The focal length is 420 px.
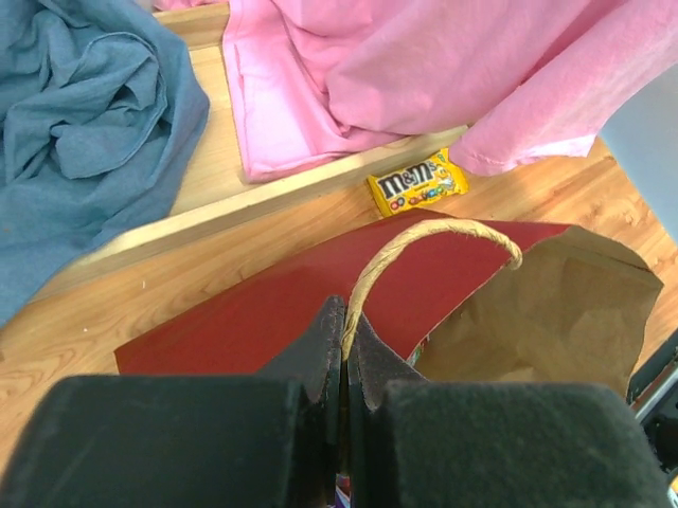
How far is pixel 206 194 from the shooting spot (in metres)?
0.447

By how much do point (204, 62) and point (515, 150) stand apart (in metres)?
0.370

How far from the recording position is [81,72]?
34.0 cm

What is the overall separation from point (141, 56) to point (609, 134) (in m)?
0.694

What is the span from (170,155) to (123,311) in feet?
0.516

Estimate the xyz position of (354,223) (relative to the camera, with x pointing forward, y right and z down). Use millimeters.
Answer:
(491, 10, -40)

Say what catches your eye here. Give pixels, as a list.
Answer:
- paper bag (244, 312)

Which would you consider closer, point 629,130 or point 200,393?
point 200,393

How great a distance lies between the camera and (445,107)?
1.342ft

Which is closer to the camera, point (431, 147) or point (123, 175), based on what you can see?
point (123, 175)

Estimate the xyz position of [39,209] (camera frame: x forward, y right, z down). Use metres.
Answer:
(0.349, -0.261, -0.042)

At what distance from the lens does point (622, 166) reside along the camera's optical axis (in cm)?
68.4

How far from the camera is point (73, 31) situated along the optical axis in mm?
350

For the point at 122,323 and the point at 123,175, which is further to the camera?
the point at 122,323

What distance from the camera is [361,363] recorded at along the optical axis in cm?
8.8

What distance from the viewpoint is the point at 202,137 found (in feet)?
1.515

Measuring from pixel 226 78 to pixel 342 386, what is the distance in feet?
1.587

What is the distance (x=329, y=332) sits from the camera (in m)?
0.108
